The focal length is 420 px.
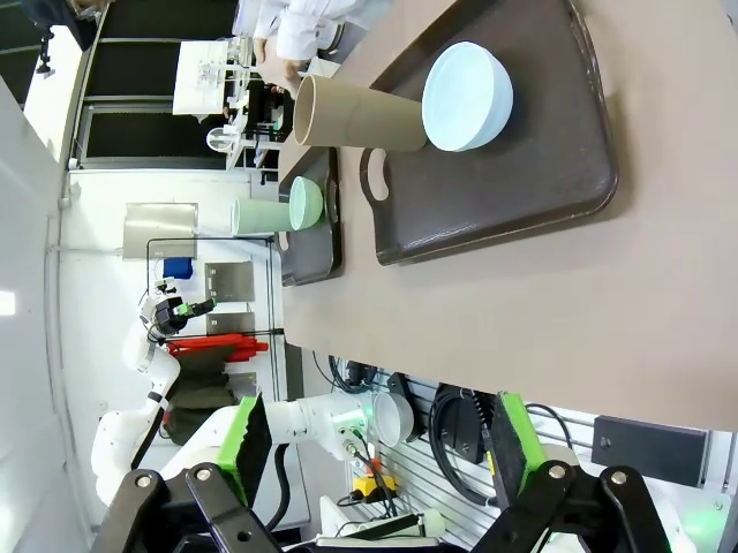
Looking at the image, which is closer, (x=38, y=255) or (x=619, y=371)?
(x=619, y=371)

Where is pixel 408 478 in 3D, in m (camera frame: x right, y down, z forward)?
(0.088, 0.442, 0.887)

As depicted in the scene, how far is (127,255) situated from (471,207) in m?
4.355

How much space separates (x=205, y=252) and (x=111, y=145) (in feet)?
5.404

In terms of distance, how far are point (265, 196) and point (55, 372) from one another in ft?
9.843

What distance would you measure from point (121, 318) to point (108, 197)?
4.255 ft

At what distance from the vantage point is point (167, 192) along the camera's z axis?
407.7cm

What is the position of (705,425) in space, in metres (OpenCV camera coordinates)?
(0.239, 0.100, 0.218)

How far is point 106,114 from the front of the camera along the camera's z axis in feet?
12.222

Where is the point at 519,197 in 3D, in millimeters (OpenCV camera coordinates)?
(145, -85, 384)

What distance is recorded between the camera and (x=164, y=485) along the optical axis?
91 mm

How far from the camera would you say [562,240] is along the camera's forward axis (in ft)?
1.128

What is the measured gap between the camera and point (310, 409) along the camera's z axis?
1009mm

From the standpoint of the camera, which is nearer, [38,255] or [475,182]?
[475,182]

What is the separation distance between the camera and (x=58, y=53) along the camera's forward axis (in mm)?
3020

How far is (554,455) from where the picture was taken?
103 millimetres

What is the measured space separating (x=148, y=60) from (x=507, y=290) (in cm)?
497.5

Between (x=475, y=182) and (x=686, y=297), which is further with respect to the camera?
(x=475, y=182)

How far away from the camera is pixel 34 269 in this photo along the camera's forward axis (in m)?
2.958

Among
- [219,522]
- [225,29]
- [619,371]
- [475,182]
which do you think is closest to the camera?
[219,522]

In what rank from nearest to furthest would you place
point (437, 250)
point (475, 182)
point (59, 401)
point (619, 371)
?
1. point (619, 371)
2. point (475, 182)
3. point (437, 250)
4. point (59, 401)

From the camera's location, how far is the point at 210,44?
9.859 ft

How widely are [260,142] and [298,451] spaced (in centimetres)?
317.7
